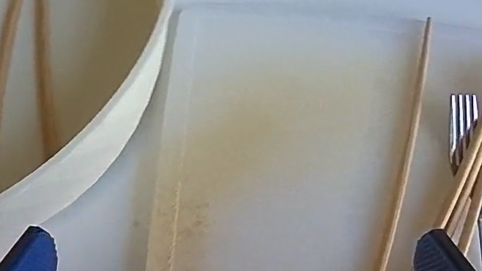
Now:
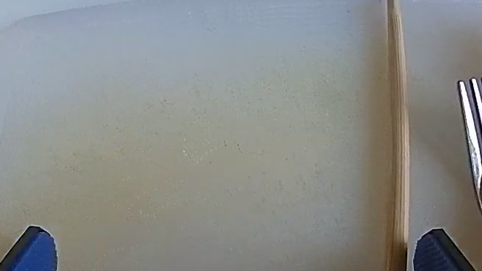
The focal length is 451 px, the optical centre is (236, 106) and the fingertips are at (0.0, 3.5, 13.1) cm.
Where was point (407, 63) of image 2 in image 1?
[427, 79]
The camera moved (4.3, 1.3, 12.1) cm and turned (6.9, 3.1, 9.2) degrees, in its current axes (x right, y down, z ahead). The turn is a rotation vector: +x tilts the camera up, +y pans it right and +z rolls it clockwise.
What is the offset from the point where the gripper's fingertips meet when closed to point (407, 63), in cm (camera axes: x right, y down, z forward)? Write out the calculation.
In image 1: (427, 79)
Lens distortion: too large to triangulate
Depth ≈ 16.5 cm
Right of the camera ≈ 6.6 cm
Down from the camera ≈ -1.7 cm
Offset = (right, down, depth) - fingertips = (6.6, -1.7, 16.5) - (0.0, 3.5, 13.1) = (6.6, -5.2, 3.4) cm
Between the fingers? no
